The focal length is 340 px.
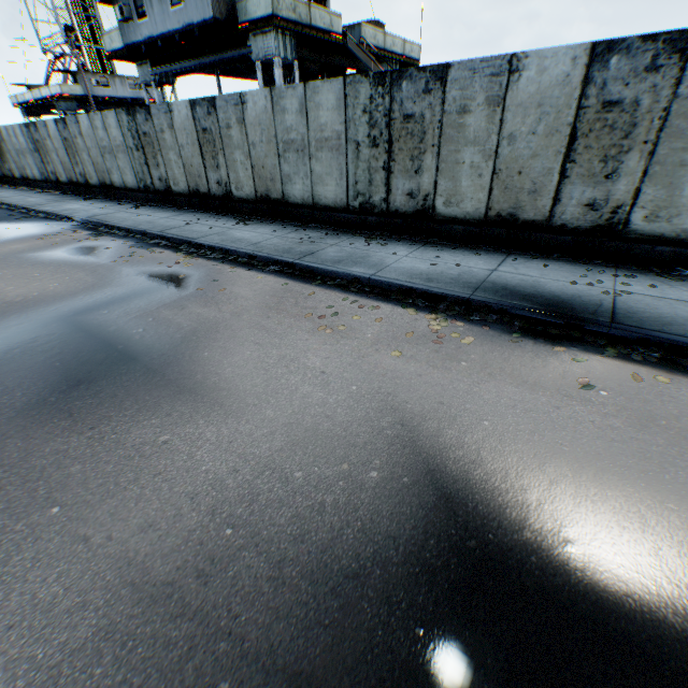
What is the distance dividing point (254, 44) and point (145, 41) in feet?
19.0

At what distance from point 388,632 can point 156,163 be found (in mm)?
16403

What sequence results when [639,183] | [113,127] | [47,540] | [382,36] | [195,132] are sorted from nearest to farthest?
[47,540] < [639,183] < [195,132] < [113,127] < [382,36]

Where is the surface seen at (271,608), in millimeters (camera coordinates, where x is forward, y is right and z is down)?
(2109, -445, 1625)

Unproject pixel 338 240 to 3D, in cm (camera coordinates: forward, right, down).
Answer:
(877, -15, -265)

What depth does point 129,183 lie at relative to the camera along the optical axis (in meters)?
15.3

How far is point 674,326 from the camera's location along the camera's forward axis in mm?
4504

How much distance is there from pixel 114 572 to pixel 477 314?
5177 mm

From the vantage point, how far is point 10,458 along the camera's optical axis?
10.5 ft

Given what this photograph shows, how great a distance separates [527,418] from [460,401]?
64cm

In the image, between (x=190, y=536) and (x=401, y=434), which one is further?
(x=401, y=434)

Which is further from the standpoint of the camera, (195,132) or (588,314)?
(195,132)

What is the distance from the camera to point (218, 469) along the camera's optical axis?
3020 millimetres

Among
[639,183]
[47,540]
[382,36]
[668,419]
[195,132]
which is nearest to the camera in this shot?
[47,540]

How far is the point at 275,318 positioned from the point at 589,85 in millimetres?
6543

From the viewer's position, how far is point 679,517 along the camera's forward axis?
8.26 ft

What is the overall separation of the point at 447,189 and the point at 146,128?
12.0 metres

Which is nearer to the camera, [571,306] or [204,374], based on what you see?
[204,374]

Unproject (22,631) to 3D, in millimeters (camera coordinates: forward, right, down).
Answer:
(2051, -1919, 1714)

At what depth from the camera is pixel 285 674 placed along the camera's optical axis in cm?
185

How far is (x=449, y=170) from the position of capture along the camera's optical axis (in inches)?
299

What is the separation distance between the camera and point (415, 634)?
198 centimetres

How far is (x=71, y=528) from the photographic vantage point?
2596 millimetres
